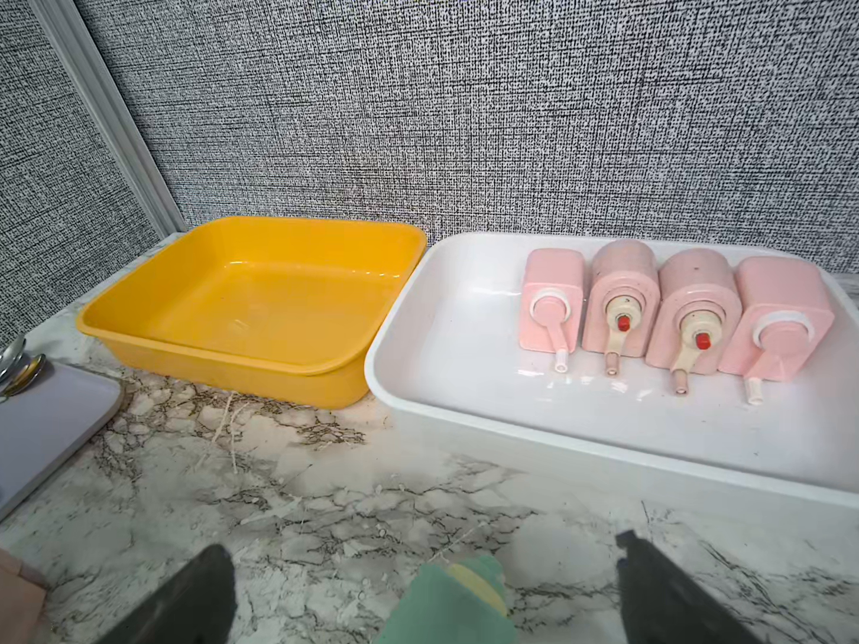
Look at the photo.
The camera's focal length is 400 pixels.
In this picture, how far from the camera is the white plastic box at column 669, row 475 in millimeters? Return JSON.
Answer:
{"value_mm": 243}
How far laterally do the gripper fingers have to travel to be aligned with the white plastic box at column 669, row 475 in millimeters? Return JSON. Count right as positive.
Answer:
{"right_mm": 149}
